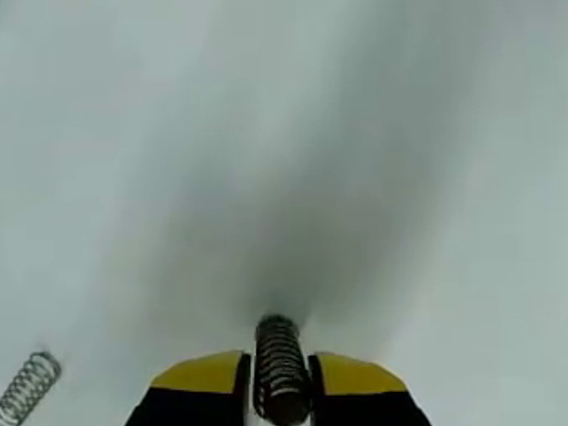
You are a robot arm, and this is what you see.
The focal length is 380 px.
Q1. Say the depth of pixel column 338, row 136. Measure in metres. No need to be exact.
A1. 0.14 m

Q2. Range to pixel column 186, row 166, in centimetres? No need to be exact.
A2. 14 cm

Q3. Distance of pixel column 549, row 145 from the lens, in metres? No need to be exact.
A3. 0.15 m

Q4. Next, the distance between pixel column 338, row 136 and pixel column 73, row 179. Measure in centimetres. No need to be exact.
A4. 11 cm

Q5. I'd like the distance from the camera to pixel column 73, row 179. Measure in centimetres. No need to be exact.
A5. 14 cm

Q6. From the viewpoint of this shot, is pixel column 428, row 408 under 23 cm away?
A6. yes

